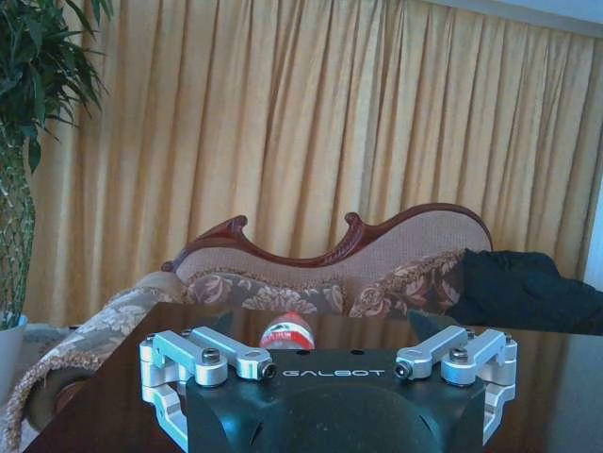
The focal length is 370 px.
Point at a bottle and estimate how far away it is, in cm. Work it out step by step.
Location: (286, 332)
Endpoints: (264, 330), (311, 330)
Apparent size = 311 - 264 = 47 px
Real size: about 5.5 cm
Distance = focal length * real size / apparent size = 370 * 5.5 / 47 = 43.3 cm
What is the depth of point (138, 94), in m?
2.16
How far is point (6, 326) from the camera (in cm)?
159.7
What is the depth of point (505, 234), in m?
2.62
